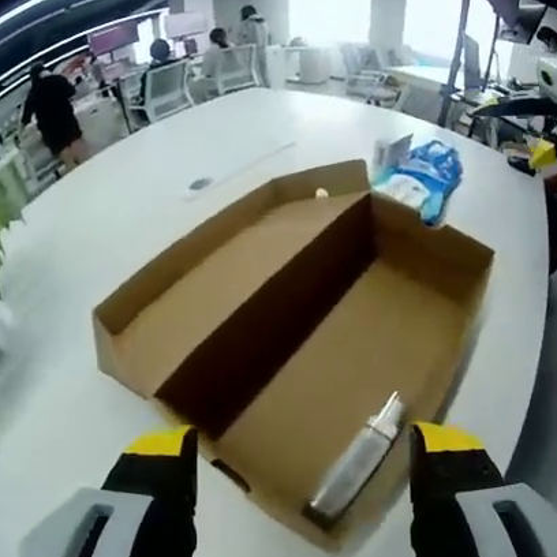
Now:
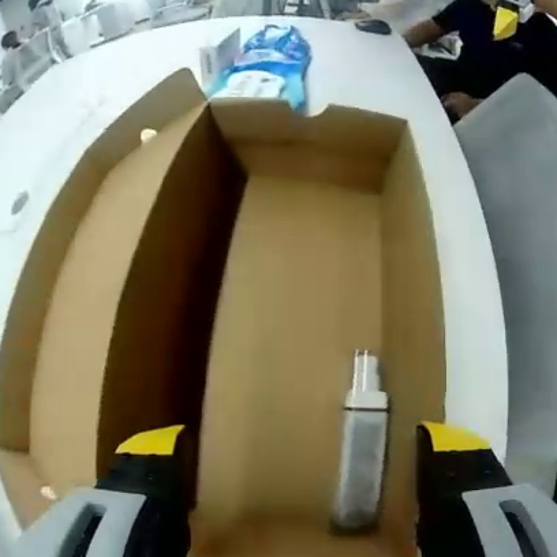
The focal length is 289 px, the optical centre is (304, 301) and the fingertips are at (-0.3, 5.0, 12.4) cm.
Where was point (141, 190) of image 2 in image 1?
[300, 229]
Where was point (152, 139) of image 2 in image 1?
[323, 198]
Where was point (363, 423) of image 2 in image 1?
[372, 441]
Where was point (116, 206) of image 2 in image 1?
[276, 229]
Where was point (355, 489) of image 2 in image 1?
[338, 483]
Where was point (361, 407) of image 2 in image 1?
[376, 429]
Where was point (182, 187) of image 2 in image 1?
[327, 245]
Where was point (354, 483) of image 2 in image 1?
[340, 479]
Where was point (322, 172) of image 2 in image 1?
[428, 272]
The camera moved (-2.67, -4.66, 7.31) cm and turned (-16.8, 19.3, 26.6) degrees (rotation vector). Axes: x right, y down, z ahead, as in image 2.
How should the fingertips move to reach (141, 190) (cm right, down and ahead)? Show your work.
Same point in image 1: (300, 229)
Lens distortion: too large to triangulate
Depth ≈ 15.1 cm
Right of the camera ≈ -10.3 cm
Down from the camera ≈ -7.0 cm
From the fingertips = (right, down, depth) - fingertips = (-10.3, -7.0, 15.1) - (-0.3, 5.0, 12.4) = (-10.0, -12.0, 2.7) cm
Between the fingers? no
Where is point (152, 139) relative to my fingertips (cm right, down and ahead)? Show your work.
Same point in image 1: (323, 198)
Lens distortion: too large to triangulate
Depth ≈ 19.5 cm
Right of the camera ≈ -13.1 cm
Down from the camera ≈ -14.0 cm
From the fingertips = (right, down, depth) - fingertips = (-13.1, -14.0, 19.5) - (-0.3, 5.0, 12.4) = (-12.8, -19.0, 7.1) cm
Between the fingers? no
